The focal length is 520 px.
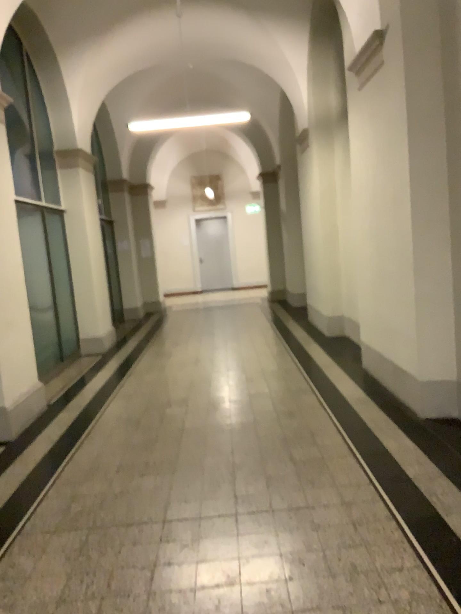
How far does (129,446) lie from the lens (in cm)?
396

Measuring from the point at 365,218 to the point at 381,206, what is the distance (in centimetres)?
51

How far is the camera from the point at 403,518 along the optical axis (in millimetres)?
2637

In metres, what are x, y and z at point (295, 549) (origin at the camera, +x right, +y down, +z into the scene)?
(0.32, 1.19, 2.48)

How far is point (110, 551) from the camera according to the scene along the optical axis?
8.52 ft

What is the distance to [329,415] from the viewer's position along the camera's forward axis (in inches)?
168

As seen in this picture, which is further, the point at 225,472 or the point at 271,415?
the point at 271,415

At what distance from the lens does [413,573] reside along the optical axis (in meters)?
2.22

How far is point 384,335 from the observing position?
4.73 meters

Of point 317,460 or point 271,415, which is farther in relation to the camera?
point 271,415

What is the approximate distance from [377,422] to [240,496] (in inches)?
57.4

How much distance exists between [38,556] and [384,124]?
152 inches

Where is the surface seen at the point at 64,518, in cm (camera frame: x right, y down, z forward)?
(-95, 126, 298)

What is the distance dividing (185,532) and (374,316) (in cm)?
296

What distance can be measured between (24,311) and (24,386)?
69 cm

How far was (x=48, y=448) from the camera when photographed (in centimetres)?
407

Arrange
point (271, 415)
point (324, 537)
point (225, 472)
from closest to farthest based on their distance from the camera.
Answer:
point (324, 537) < point (225, 472) < point (271, 415)

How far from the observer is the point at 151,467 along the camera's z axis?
3.55 m

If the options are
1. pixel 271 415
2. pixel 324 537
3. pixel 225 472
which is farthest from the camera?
pixel 271 415

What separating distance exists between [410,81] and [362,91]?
105cm

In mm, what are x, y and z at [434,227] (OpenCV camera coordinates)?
(1513, -534, 3814)

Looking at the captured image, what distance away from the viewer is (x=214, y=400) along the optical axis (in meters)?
4.90

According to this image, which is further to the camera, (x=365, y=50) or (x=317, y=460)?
(x=365, y=50)
